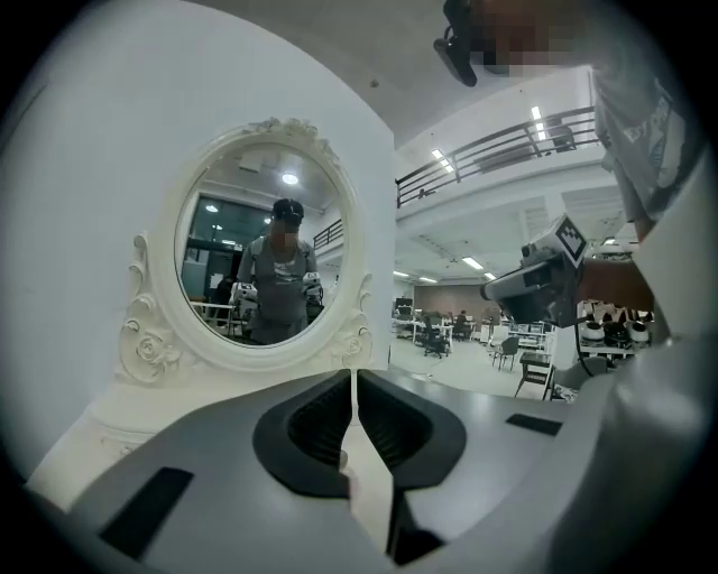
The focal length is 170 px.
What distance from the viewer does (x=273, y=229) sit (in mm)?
405

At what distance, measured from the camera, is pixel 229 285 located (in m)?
0.335

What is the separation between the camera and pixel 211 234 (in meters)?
0.305

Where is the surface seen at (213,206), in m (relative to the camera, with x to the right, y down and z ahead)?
(-0.337, -0.192, 0.305)

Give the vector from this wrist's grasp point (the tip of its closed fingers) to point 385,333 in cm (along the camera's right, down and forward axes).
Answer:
(9.4, 11.4, 49.9)

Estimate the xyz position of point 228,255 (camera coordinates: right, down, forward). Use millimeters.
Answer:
(-299, -77, 334)

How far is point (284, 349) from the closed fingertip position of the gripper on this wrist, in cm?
33.7

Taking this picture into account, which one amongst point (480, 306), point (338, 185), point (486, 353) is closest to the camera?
point (338, 185)

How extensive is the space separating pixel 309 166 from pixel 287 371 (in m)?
0.575

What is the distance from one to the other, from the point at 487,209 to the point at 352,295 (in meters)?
2.431

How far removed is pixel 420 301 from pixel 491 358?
257.8 centimetres

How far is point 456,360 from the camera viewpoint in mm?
3616

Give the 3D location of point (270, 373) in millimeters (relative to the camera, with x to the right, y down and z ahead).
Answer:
(-196, 194, 336)

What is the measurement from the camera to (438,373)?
296.2 cm

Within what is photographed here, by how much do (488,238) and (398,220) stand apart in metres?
1.872

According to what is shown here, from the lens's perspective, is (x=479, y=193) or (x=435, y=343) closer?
(x=479, y=193)

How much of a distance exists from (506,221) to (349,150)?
2.881 metres

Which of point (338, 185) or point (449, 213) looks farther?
point (449, 213)

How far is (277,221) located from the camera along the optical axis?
1.345 feet

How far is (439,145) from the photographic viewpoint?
122.46 inches

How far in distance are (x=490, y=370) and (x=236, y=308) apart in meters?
4.408

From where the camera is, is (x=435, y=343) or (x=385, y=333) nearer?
(x=385, y=333)

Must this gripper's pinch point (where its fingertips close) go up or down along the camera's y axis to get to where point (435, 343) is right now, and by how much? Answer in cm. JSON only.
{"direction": "down", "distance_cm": 146.2}

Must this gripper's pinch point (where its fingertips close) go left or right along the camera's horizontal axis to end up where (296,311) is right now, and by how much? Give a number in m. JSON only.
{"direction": "left", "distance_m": 0.168}

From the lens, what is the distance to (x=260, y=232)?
0.386 meters

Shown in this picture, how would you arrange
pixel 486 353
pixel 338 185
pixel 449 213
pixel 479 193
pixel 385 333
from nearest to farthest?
pixel 338 185 < pixel 385 333 < pixel 479 193 < pixel 449 213 < pixel 486 353

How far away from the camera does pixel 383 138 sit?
0.670 metres
